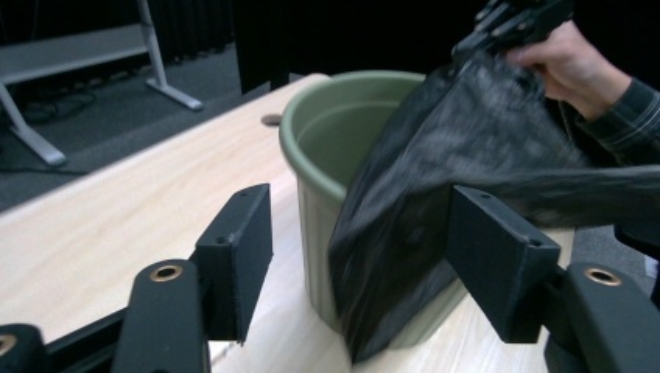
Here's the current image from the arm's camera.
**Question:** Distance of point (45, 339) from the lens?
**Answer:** 0.31 m

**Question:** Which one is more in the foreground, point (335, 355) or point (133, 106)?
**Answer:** Point (335, 355)

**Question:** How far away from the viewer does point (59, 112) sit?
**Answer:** 1.83 m

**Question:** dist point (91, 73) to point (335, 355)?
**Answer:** 2.48 m

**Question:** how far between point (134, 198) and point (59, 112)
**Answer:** 1.88 m

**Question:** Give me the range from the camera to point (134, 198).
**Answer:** 0.46 m

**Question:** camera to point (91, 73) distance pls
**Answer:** 2.09 m

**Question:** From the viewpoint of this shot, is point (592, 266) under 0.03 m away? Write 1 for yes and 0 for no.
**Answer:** 0

